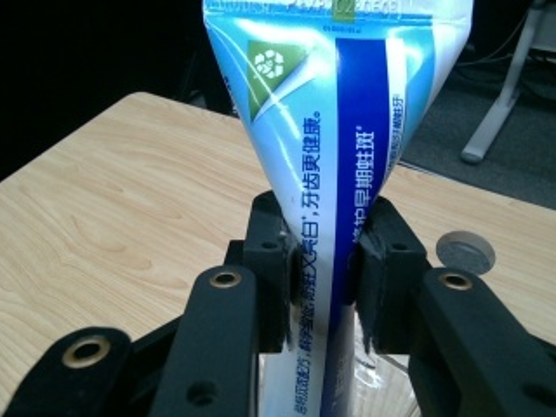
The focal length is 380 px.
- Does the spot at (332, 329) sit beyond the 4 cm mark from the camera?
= yes
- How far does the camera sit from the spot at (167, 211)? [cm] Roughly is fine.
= 43
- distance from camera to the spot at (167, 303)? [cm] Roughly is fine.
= 34
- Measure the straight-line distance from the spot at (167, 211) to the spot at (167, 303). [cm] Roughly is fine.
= 12
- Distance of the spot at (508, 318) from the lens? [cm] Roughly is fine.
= 6
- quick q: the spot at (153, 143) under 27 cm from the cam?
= no
